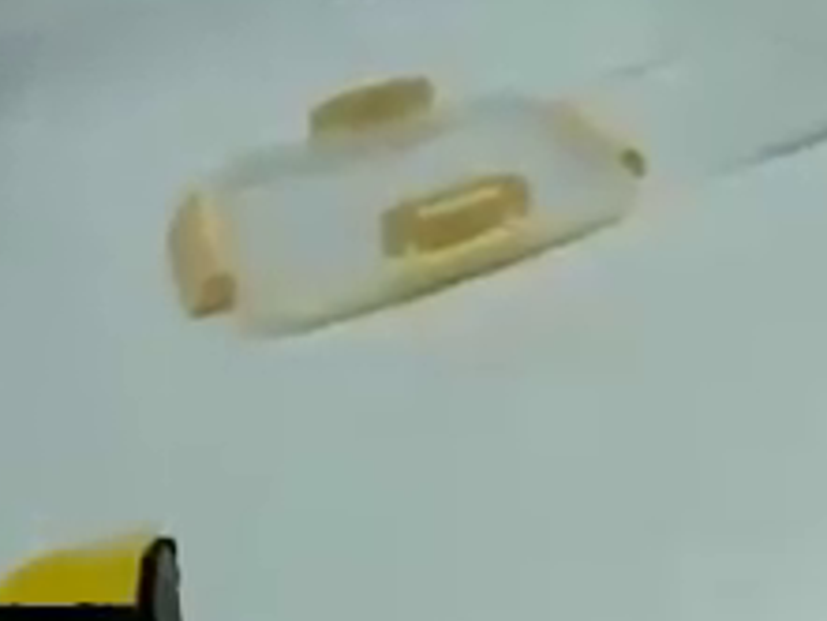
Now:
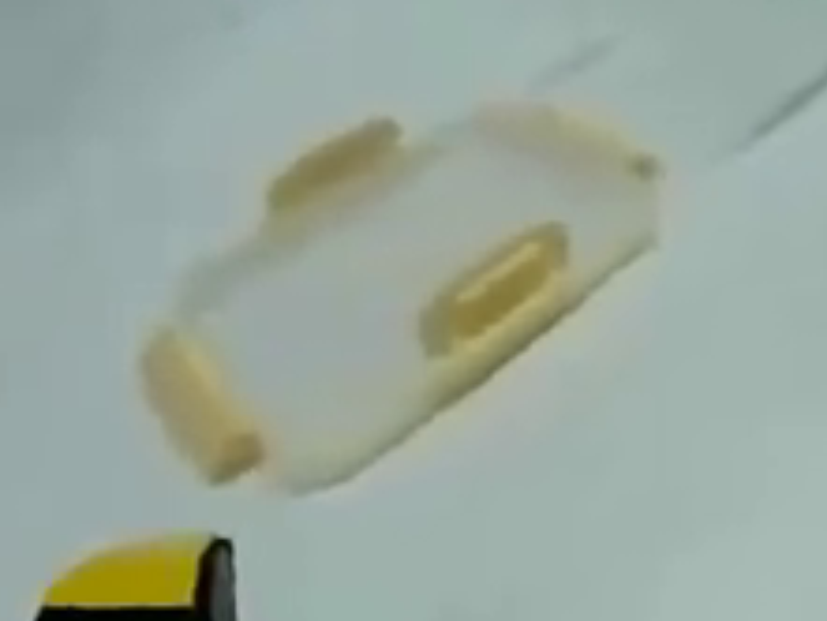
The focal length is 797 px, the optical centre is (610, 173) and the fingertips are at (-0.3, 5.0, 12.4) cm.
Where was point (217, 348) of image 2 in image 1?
[228, 215]
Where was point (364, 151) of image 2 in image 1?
[400, 100]
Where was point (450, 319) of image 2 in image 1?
[409, 228]
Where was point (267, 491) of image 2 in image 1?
[233, 330]
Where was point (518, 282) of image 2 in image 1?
[475, 215]
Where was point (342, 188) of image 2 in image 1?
[377, 128]
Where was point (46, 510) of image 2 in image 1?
[60, 316]
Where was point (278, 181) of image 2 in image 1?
[322, 106]
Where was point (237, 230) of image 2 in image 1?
[284, 137]
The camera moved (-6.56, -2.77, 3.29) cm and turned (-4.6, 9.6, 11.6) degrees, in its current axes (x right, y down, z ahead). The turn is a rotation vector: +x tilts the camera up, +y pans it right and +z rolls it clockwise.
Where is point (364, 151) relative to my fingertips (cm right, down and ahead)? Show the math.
Same point in image 1: (400, 100)
Lens distortion: small
Without the rotation = (400, 100) rotated by (4.6, -9.6, -11.6) degrees = (229, 90)
Parallax in x = 229 - 364 = -135 px
Pixels from centre = 229 - 610 = -381 px
Depth = (focal length × move right - pixels from centre × move ahead) / parallax = (797 × (-6.56) - (-381) × 3.29) / (-135) = (-5228.32 - (-1253.49)) / (-135) = -3974.83 / (-135) = 29.4 cm
Right of the camera ≈ -9.4 cm
Down from the camera ≈ -0.8 cm
From the fingertips = (right, down, depth) - fingertips = (-9.4, -0.8, 29.4) - (-0.3, 5.0, 12.4) = (-9.1, -5.8, 17.0) cm
Would closing now pinch that exact spot? no
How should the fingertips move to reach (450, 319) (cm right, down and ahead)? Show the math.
Same point in image 1: (409, 228)
Lens distortion: small
Without the rotation = (409, 228) rotated by (4.6, -9.6, -11.6) degrees = (271, 221)
Parallax in x = 271 - 450 = -179 px
Pixels from centre = 271 - 610 = -339 px
Depth = (focal length × move right - pixels from centre × move ahead) / parallax = (797 × (-6.56) - (-339) × 3.29) / (-179) = (-5228.32 - (-1115.31)) / (-179) = -4113.01 / (-179) = 23.0 cm
Right of the camera = (x - centre x) × depth / focal length = (450 - 610) × 23.0 / 797 = -4.6 cm
Down from the camera = (y - centre y) × depth / focal length = (319 - 173) × 23.0 / 797 = 4.2 cm
From the fingertips = (right, down, depth) - fingertips = (-4.6, 4.2, 23.0) - (-0.3, 5.0, 12.4) = (-4.3, -0.8, 10.6) cm
Would closing now pinch that exact spot? no
